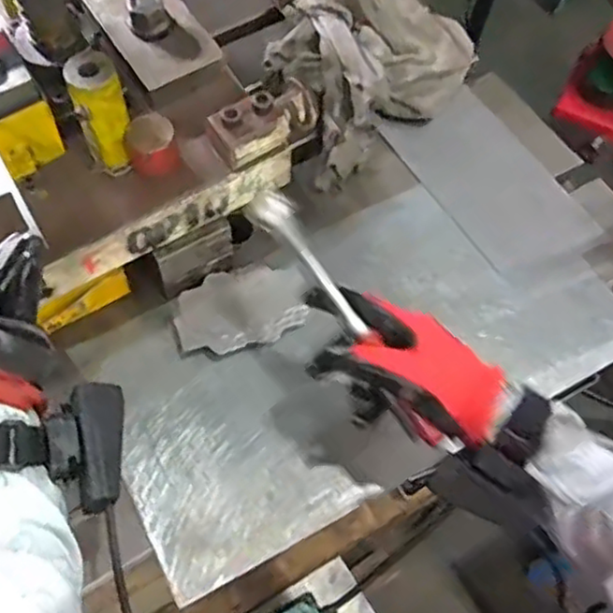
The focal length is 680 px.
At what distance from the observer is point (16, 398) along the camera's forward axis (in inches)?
14.59

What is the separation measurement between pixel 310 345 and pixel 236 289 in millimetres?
90

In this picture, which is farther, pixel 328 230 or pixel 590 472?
pixel 328 230

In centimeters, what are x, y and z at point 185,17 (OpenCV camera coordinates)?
(-11.7, -27.4, 63.7)

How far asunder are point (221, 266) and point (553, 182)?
0.373 meters

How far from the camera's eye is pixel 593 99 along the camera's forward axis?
44.55 inches

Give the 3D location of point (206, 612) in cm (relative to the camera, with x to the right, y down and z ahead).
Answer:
(-18.9, 56.6, 124.0)

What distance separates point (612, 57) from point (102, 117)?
86.1 centimetres

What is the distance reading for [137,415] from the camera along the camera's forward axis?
614 mm

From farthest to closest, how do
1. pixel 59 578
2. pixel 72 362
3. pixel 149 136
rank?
pixel 72 362
pixel 149 136
pixel 59 578

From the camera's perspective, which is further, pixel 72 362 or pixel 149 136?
pixel 72 362

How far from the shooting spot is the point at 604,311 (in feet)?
2.267

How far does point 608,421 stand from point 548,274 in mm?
1138

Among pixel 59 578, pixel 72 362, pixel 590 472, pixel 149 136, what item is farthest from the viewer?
pixel 72 362

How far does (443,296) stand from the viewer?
0.688 metres

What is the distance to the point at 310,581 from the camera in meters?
1.301

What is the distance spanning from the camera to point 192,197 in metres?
0.574

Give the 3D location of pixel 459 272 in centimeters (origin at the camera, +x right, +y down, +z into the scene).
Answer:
(15.0, -3.4, 70.3)

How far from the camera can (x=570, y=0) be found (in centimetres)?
254.2

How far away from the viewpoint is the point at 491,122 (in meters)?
0.788

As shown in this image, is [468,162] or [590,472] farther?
[468,162]

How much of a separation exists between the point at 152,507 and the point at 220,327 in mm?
175

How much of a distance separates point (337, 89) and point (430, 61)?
4.46 inches
